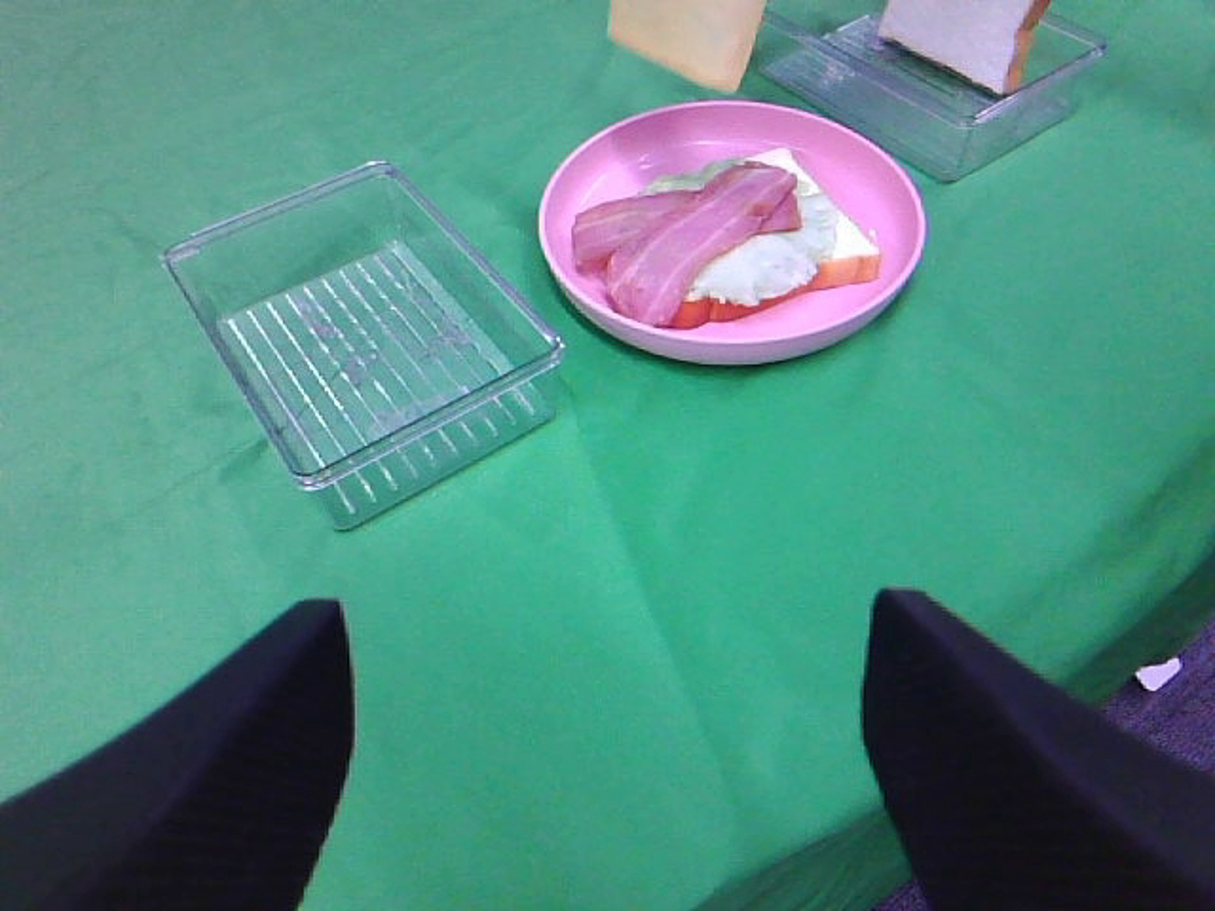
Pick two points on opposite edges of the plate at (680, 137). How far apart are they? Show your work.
Actual size ≈ 20.7 cm
Edge pixels: (540, 232), (925, 232)
Size in pixels = 925 − 540 = 385 px
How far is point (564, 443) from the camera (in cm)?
45.6
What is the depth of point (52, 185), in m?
0.615
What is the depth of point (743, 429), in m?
0.456
